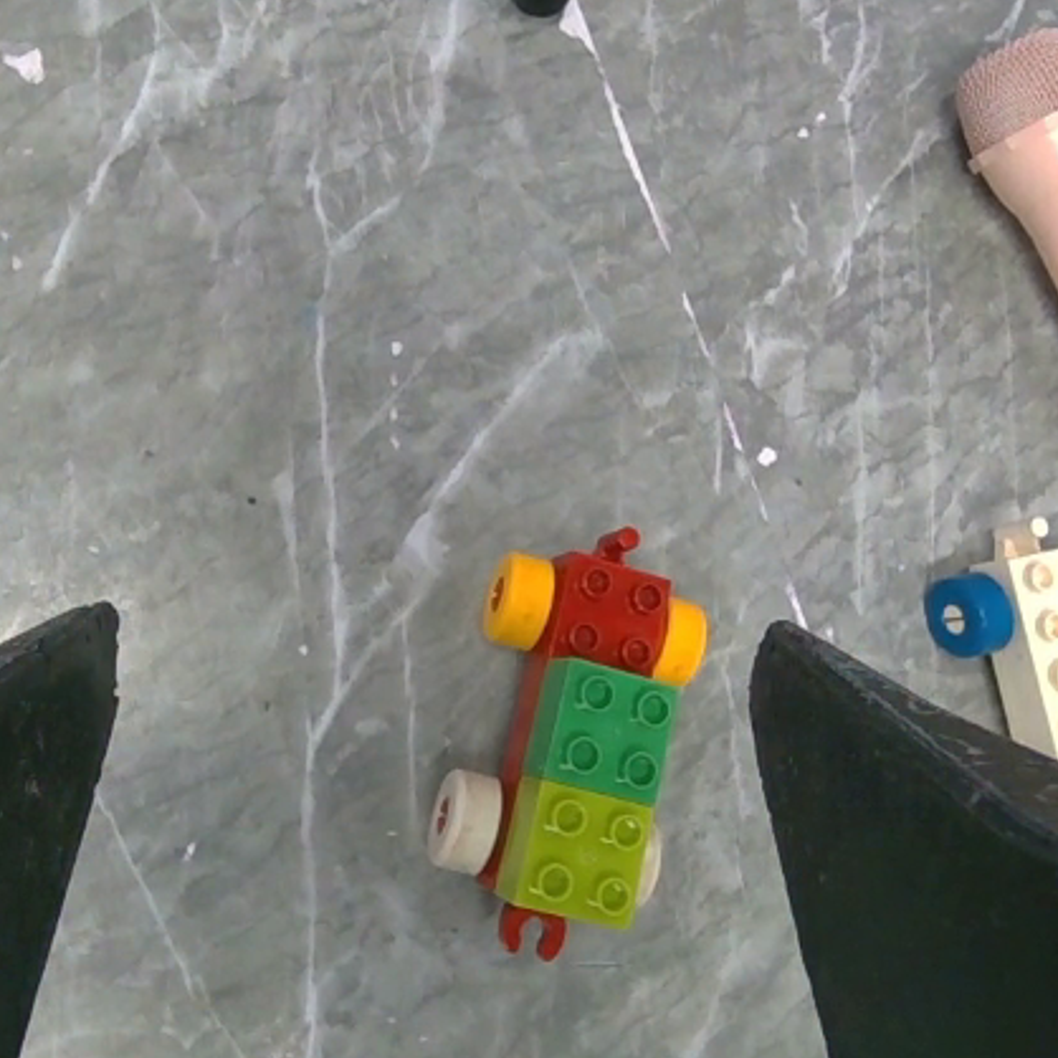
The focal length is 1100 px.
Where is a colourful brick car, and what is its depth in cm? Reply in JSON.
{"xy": [547, 826], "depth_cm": 27.5}
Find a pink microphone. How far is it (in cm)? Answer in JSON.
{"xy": [1033, 97], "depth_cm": 36.8}
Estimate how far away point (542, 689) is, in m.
0.298
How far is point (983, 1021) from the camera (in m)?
0.084
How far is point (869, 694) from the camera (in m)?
0.112
